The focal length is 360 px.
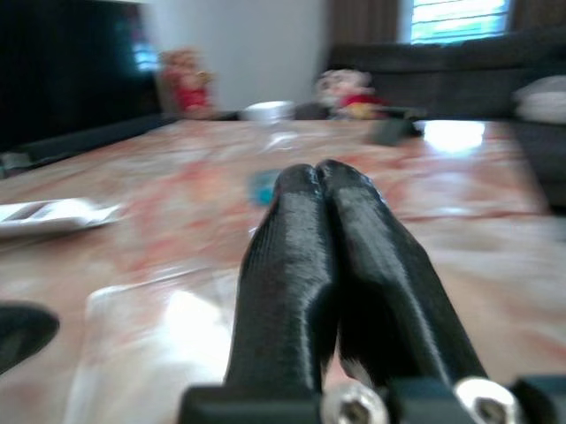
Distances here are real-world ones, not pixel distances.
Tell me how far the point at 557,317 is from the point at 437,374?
0.242 meters

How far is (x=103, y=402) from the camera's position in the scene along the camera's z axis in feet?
0.681

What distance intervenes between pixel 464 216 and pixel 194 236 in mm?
294

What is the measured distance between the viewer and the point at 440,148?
2.002ft

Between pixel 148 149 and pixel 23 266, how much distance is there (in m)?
0.485

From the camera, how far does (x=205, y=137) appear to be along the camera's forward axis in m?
0.855

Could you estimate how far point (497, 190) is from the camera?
0.435 meters

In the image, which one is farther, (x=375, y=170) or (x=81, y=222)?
(x=375, y=170)

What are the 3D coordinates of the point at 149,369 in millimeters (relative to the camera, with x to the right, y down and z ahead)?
(-86, 104, 227)

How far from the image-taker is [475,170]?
0.504m

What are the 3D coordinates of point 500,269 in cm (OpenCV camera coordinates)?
(18.0, 5.0, 29.0)

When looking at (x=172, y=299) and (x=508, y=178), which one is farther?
(x=508, y=178)

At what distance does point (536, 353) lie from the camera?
0.702 feet

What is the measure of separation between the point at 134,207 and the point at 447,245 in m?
0.389

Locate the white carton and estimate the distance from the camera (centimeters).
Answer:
(52, 215), 38.9 centimeters

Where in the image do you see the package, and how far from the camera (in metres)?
[141,327], 0.264 metres

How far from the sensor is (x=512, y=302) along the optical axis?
0.255 m

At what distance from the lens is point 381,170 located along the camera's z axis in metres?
0.535

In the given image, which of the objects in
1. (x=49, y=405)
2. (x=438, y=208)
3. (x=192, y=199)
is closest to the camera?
(x=49, y=405)
